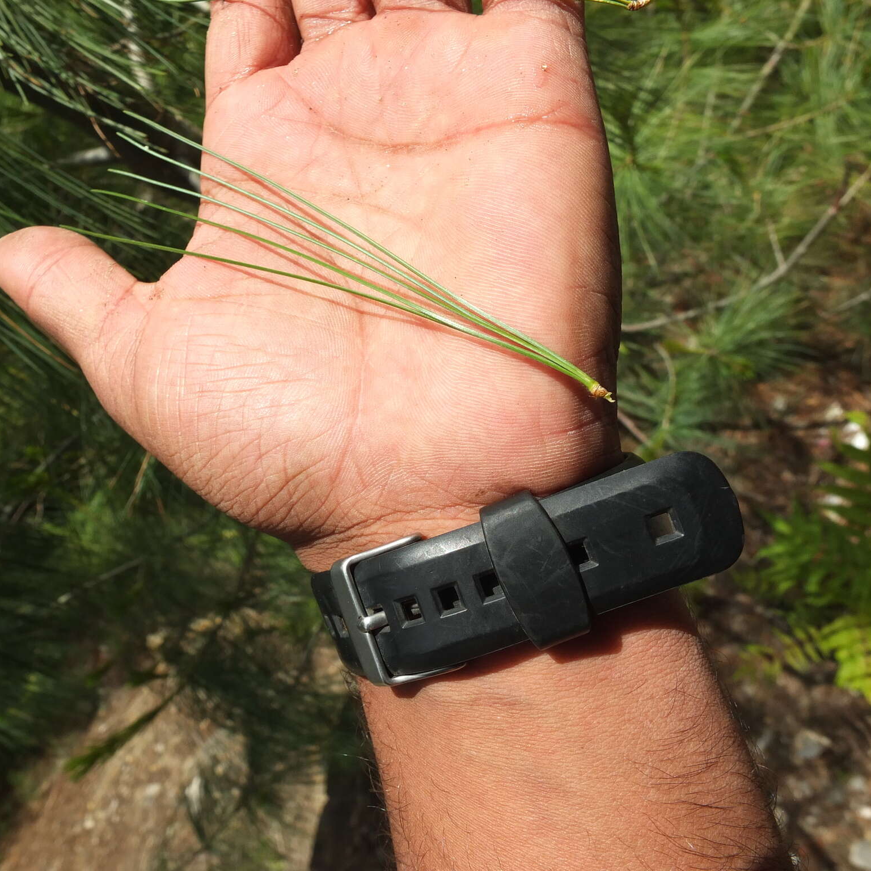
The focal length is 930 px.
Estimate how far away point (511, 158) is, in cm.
18.4
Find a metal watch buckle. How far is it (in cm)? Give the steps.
Pixel: (371, 621)
Edges: (350, 557), (392, 685)
Size in pixels = √((392 − 350)² + (685 − 557)²) = 135 px
True size ≈ 2.7 cm
Distance from the camera = focal length × true size ÷ size in pixels = 930 × 2.7 ÷ 135 = 18.6 cm
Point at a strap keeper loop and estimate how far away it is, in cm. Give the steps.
Pixel: (535, 570)
Edges: (503, 500), (566, 640)
Size in pixels = √((566 − 503)² + (640 − 500)²) = 154 px
True size ≈ 2.8 cm
Distance from the camera = focal length × true size ÷ size in pixels = 930 × 2.8 ÷ 154 = 16.9 cm
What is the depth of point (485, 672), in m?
0.18
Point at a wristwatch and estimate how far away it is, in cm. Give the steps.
Pixel: (531, 570)
Edges: (333, 633), (737, 500)
Size in pixels = √((737 − 333)² + (633 − 500)²) = 425 px
True size ≈ 7.7 cm
Distance from the camera = focal length × true size ÷ size in pixels = 930 × 7.7 ÷ 425 = 16.8 cm
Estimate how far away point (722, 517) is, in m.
0.17
